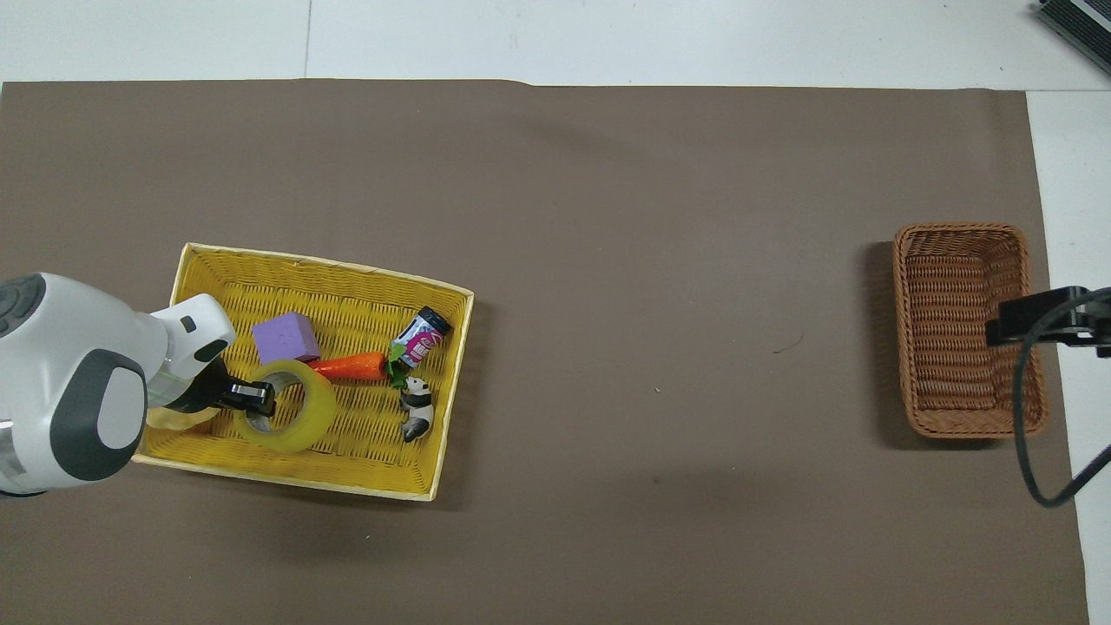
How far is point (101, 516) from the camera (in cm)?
82.4
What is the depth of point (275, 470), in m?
0.783
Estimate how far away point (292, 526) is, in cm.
82.2
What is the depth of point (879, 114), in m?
0.930
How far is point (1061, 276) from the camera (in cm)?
89.4
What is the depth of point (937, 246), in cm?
87.3
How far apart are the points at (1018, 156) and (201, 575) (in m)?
1.352
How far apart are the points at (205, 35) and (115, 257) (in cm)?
37.5
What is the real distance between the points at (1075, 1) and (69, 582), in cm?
169.3
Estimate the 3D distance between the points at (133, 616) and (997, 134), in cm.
144.1
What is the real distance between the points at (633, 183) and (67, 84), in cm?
89.8
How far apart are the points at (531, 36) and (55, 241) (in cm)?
78.7
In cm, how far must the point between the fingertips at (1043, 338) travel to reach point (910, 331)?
36.2
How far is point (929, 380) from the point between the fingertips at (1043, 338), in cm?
40.3
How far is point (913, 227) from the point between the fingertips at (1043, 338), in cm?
40.6
